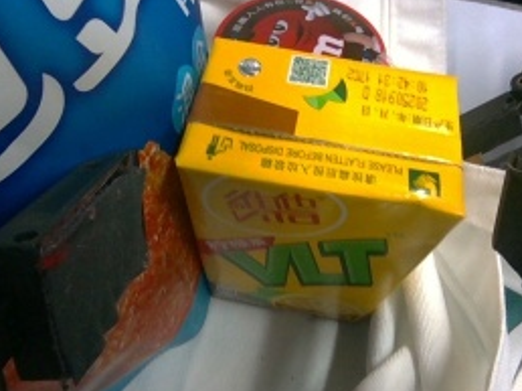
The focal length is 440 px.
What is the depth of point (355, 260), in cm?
12.2
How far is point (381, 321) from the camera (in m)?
0.15
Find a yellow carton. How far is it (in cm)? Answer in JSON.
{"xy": [320, 191], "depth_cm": 9.4}
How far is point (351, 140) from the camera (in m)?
0.10
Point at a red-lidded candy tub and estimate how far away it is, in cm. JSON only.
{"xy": [302, 17], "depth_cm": 16.7}
